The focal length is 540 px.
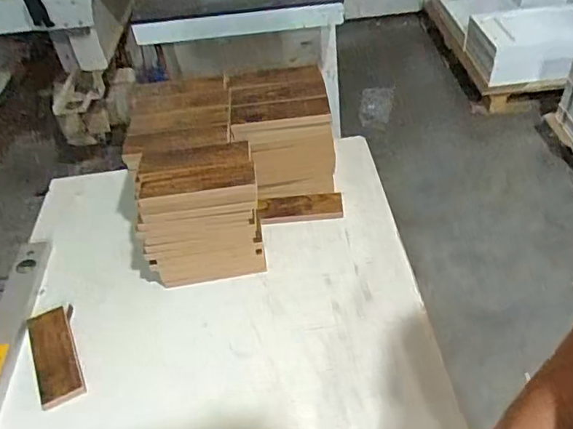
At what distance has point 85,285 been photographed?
94.6 centimetres

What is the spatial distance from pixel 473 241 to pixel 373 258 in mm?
1287

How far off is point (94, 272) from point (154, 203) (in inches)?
9.92

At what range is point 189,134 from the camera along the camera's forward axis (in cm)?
91.6

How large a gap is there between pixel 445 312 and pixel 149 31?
1.286 m

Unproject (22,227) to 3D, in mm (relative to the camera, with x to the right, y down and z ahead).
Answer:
(-1118, 54, 2368)

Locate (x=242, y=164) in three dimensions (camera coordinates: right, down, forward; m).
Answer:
(-0.067, -0.076, 0.833)

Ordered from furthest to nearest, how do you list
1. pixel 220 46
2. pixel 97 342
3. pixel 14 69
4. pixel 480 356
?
pixel 14 69, pixel 480 356, pixel 220 46, pixel 97 342

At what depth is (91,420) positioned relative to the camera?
774 mm

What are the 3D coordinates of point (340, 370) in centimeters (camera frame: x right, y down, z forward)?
(7.9, 22.9, 79.2)

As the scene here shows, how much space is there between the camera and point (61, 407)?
78.0cm

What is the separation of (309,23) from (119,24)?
0.600 metres

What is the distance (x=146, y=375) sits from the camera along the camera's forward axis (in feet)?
2.699

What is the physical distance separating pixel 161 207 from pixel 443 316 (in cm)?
130.2

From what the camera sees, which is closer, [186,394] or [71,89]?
[186,394]

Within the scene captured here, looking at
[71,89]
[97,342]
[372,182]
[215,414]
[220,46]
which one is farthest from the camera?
[71,89]

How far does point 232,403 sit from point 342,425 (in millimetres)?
160

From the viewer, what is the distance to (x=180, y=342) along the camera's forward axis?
0.856 meters

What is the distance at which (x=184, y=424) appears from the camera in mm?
774

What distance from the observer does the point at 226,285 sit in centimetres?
93.2

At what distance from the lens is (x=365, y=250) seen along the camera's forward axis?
0.973 meters

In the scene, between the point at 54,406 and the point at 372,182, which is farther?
the point at 372,182

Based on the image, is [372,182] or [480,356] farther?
[480,356]
